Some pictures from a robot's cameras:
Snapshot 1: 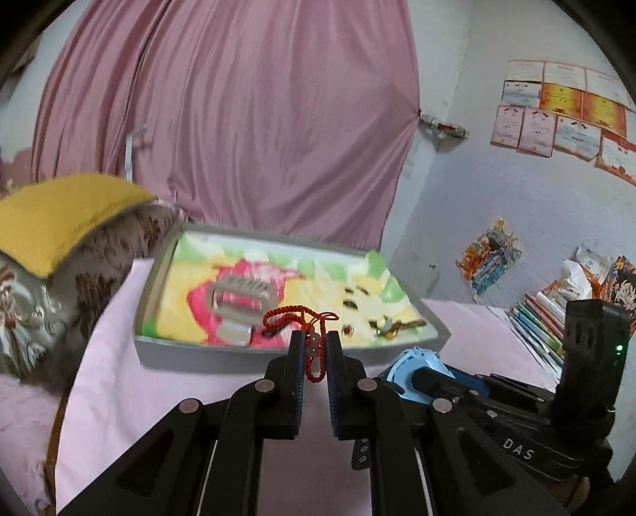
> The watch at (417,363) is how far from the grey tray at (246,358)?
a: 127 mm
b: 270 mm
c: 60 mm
a
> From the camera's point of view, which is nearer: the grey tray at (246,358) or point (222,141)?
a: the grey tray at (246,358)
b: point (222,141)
a
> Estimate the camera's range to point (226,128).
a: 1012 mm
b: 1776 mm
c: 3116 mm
a
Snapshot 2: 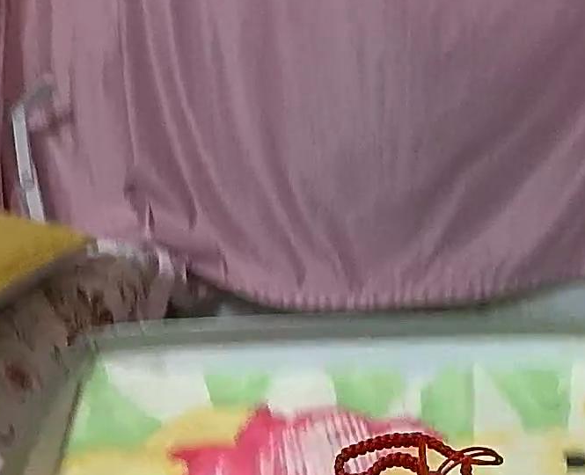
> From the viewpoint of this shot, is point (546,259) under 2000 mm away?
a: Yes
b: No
a
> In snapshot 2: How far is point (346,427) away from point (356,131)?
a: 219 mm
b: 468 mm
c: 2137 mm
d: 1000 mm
d
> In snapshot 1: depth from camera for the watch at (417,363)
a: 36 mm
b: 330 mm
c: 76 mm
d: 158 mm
d
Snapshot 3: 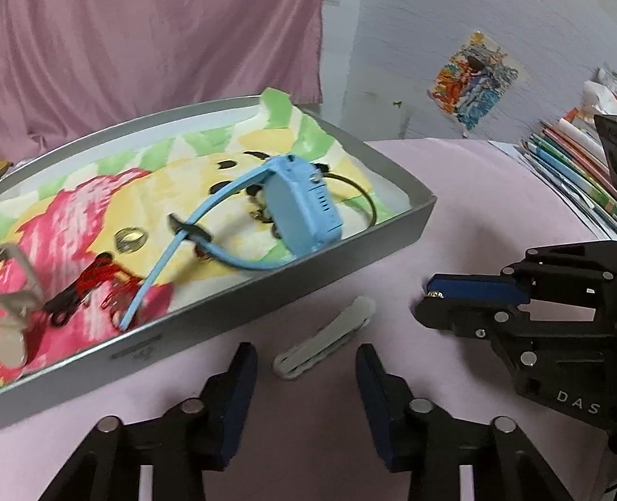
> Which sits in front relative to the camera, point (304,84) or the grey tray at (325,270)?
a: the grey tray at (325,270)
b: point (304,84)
a
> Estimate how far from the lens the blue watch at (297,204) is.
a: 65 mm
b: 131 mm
b
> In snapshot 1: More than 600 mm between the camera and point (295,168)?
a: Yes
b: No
a
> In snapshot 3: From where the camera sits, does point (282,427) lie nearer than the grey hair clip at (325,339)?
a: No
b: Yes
b
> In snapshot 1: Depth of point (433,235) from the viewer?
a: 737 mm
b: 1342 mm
b
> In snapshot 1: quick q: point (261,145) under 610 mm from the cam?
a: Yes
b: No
b
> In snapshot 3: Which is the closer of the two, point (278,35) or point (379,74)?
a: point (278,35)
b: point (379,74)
a
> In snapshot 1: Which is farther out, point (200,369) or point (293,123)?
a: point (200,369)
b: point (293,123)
b
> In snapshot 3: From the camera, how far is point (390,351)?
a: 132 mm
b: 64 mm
a
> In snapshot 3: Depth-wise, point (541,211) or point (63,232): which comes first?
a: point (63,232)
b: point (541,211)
a
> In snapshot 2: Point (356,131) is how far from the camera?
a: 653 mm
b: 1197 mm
b
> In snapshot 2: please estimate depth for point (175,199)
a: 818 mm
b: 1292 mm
b
